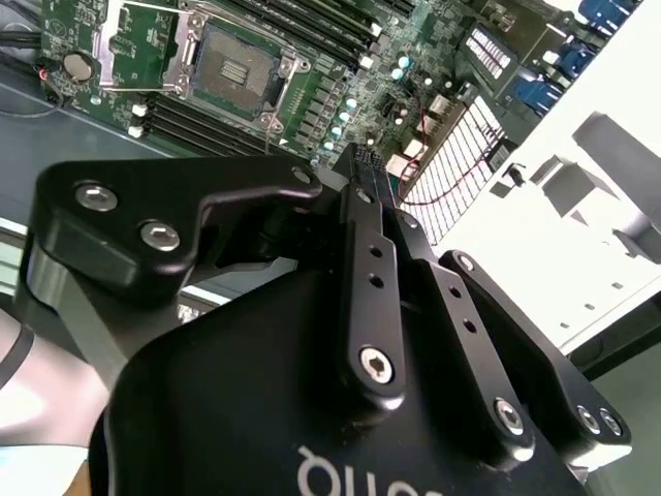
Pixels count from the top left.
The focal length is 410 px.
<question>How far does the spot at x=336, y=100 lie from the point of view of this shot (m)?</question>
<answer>0.327 m</answer>
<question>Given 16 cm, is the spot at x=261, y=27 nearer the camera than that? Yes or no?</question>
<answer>No</answer>
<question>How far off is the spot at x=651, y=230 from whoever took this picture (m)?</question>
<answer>0.403 m</answer>
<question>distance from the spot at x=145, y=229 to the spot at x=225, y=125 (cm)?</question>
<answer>29.3 cm</answer>
